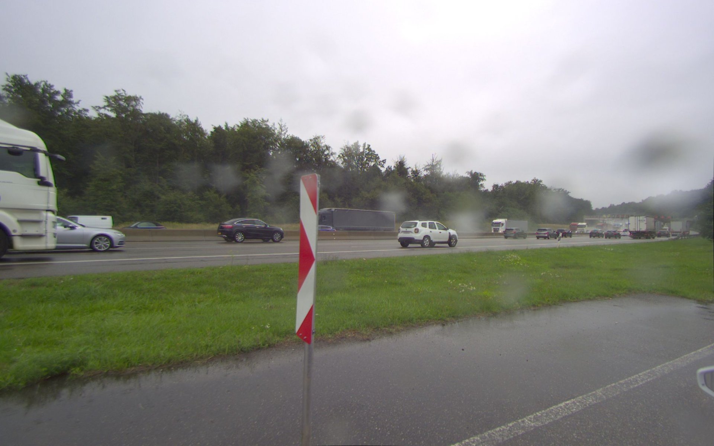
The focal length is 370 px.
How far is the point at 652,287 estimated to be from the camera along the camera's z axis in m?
8.46

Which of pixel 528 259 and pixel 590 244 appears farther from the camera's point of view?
pixel 590 244

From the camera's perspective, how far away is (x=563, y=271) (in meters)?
10.9

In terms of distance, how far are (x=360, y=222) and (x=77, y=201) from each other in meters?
46.5

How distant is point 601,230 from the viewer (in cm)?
6472

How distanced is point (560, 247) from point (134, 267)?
2108 cm

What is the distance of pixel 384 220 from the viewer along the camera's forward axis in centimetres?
6182

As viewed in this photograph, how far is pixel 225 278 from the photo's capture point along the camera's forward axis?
312 inches

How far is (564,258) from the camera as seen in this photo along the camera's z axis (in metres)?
16.7

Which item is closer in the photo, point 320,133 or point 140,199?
point 320,133

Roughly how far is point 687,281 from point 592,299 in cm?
403

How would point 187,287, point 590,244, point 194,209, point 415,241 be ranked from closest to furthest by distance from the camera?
point 187,287
point 415,241
point 590,244
point 194,209

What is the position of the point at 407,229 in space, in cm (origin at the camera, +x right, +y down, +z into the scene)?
(262, 18, 2034)

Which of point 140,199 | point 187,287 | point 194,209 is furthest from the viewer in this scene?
point 194,209

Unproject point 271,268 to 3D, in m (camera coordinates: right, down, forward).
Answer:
(-2.22, 1.03, 9.17)

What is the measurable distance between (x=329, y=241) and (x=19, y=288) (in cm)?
671

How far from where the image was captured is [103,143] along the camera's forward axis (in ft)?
252

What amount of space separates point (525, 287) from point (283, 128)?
7515 mm

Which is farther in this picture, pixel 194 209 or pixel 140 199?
pixel 194 209

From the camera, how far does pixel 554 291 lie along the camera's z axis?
24.7ft

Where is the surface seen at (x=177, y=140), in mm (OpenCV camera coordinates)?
(-38356, -17230, 76942)

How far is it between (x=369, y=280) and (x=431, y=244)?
42.3 feet

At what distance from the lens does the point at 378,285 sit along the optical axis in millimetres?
8878
